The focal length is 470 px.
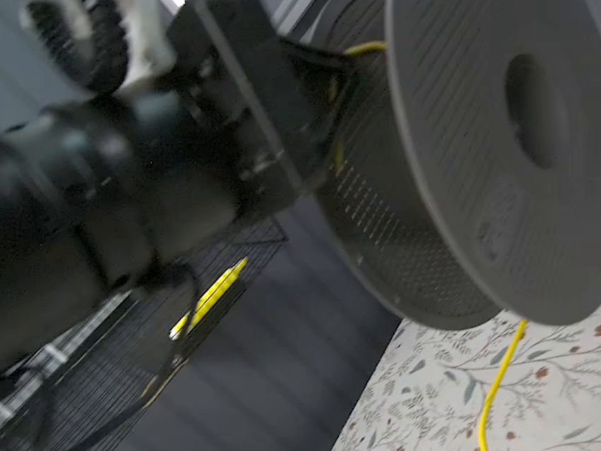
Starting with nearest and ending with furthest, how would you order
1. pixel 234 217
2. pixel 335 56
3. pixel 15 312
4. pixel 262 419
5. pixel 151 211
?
1. pixel 15 312
2. pixel 151 211
3. pixel 234 217
4. pixel 335 56
5. pixel 262 419

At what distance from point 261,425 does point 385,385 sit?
0.20 meters

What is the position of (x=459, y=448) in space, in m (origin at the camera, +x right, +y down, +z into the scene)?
(0.175, 0.232, 0.485)

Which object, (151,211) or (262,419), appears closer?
(151,211)

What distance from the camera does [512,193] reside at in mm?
194

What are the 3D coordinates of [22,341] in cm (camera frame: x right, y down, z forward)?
(-7.2, 3.0, 13.7)

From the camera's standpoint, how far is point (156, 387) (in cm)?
53.0

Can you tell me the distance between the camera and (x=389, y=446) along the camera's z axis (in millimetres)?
583

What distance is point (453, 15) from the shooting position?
7.51 inches

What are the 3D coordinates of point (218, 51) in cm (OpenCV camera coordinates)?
(-2.3, -4.9, 15.6)

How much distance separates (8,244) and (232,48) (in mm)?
79

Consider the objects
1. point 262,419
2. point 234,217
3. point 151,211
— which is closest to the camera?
point 151,211

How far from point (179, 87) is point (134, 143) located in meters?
0.03

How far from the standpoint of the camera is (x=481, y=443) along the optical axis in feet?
1.50

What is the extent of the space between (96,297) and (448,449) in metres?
0.47

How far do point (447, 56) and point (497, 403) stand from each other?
1.392 feet

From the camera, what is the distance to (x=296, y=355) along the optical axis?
0.77 meters

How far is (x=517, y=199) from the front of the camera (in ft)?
0.64

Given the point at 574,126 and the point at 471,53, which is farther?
the point at 574,126

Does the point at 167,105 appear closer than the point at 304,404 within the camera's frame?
Yes

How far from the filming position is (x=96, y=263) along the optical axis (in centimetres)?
14.7

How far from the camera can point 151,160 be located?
0.16 m
